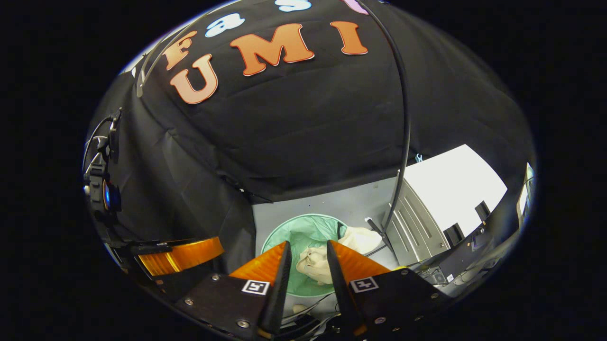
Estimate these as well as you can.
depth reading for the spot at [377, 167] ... 115.3 cm
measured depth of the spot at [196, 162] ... 88.8 cm
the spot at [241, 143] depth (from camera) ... 90.9 cm
